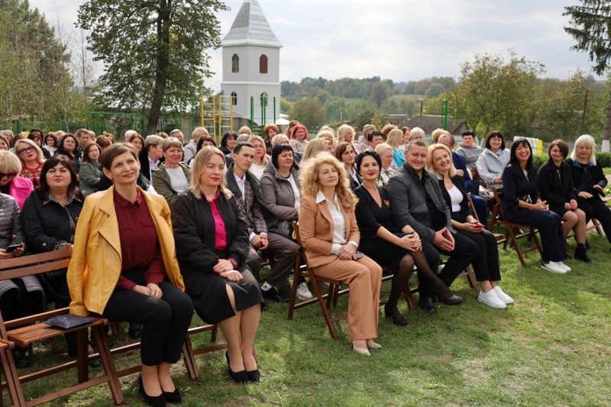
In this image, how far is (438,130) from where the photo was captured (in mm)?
9359

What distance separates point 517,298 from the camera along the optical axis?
6.05 metres

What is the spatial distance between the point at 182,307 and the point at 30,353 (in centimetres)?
160

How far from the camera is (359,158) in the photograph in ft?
18.4

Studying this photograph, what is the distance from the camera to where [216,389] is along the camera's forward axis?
12.6ft

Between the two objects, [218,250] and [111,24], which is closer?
[218,250]

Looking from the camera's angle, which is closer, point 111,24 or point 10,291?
point 10,291

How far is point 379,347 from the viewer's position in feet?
15.3

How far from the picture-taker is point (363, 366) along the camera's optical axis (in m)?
4.31

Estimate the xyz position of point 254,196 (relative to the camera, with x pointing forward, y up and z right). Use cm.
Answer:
(602, 8, -56)

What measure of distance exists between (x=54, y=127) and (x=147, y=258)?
1028 inches

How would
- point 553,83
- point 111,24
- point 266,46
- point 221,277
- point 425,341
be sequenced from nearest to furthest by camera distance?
point 221,277, point 425,341, point 111,24, point 266,46, point 553,83

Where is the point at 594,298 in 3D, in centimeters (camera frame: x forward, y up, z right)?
(606, -106, 321)

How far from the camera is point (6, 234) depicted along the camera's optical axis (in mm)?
4527

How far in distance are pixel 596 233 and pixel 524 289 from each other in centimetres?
362

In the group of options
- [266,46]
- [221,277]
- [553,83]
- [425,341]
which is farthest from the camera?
[553,83]

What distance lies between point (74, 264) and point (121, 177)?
66 cm

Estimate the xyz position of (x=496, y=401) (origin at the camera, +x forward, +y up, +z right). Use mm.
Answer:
(3828, -1388, 1337)

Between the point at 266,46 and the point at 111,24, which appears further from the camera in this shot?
the point at 266,46

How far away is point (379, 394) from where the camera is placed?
3881mm

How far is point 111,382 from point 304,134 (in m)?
6.45

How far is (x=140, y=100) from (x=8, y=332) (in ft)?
87.1

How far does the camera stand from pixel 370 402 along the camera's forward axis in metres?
3.75
